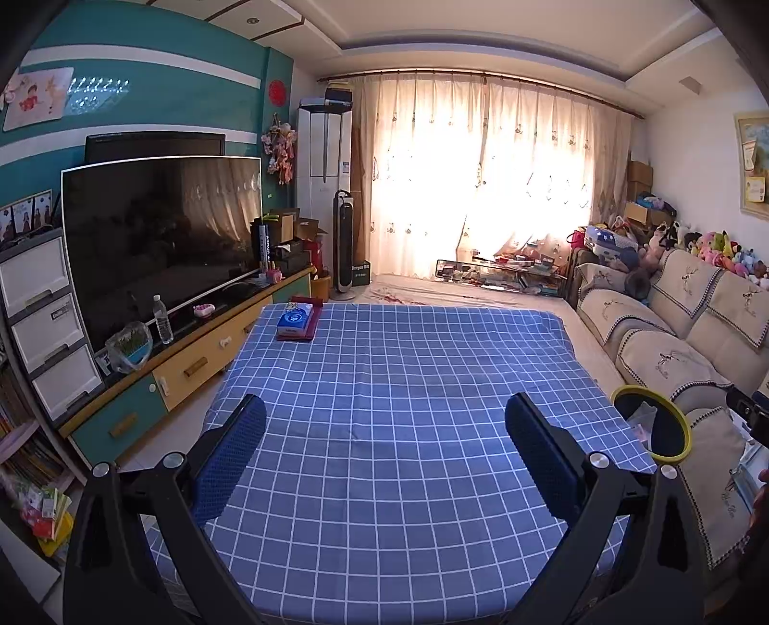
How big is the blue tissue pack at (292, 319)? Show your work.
True span ≈ 5.7 cm
Edge pixels: (279, 318), (309, 321)
Span in pixels = √((309 − 279)² + (321 − 318)²) = 30 px
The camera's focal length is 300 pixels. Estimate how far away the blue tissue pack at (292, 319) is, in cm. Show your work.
Depth = focal length × true span ÷ span in pixels = 300 × 5.7 ÷ 30 = 57.0 cm
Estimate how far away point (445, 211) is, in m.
2.732
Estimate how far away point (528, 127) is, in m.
2.149
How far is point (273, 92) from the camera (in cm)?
187.8
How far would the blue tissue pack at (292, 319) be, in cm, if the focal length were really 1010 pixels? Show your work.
Depth = focal length × true span ÷ span in pixels = 1010 × 5.7 ÷ 30 = 191.9 cm
